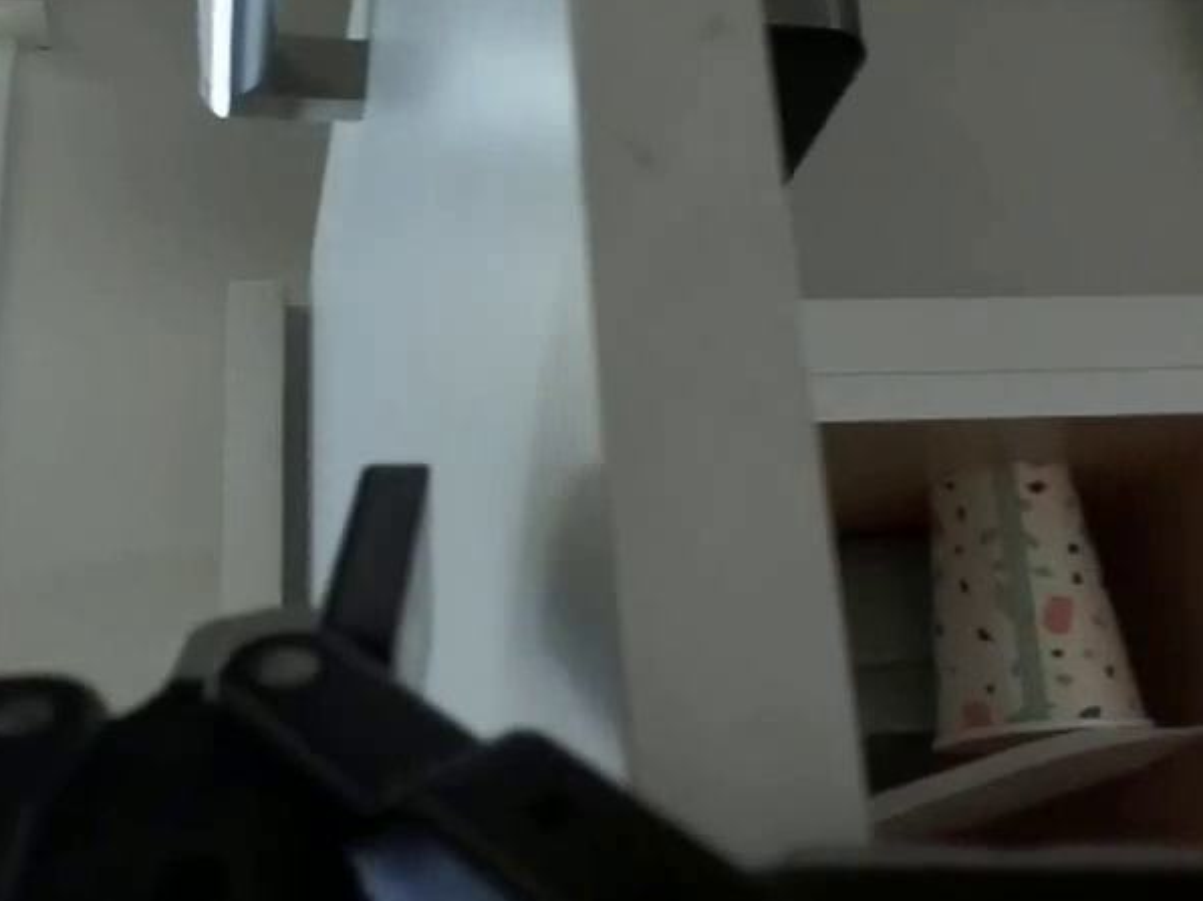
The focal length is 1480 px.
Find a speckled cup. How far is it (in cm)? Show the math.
Location: (1032, 591)
Opposite edges: (930, 610), (1104, 589)
Size in pixels = √((1104 - 930)² + (610 - 589)²) = 175 px
Physical size ≈ 6.9 cm
Depth = focal length · physical size / size in pixels = 1480 · 6.9 / 175 = 58.4 cm
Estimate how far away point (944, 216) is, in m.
1.000
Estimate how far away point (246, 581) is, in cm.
48.3
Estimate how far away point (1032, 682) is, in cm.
57.8
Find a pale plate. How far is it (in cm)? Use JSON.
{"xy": [1040, 779], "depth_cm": 61.7}
